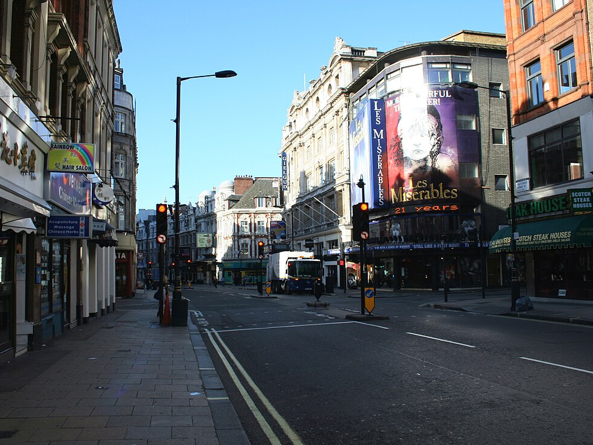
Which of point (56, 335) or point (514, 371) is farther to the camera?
point (56, 335)

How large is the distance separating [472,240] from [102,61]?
30.6m

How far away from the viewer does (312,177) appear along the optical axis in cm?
6310

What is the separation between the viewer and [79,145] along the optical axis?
12.4m

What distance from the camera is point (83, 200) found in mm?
16717

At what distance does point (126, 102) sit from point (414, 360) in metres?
38.4

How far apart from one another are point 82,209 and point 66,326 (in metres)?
3.73

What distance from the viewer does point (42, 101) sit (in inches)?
486

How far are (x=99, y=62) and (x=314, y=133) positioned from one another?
4102 cm

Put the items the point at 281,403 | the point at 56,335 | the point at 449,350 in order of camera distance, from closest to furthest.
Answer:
the point at 281,403 → the point at 449,350 → the point at 56,335

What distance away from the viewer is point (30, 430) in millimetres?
5441

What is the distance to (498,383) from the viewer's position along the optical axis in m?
7.56

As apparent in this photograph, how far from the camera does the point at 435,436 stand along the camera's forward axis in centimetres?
539

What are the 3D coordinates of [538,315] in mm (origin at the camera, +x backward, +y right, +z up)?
(-17413, 7940, -3046)

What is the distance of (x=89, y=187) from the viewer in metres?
17.8

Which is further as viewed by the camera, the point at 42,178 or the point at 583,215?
the point at 583,215

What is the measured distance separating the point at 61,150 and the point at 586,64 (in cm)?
1991

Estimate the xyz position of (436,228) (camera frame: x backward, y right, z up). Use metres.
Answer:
(-42.32, 11.16, -0.49)

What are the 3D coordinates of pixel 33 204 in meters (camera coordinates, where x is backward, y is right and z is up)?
(-9.26, -4.66, 0.32)

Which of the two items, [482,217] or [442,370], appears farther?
[482,217]

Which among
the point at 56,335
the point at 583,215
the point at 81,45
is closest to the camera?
the point at 56,335

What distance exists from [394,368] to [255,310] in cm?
1553

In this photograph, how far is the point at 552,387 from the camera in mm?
7274
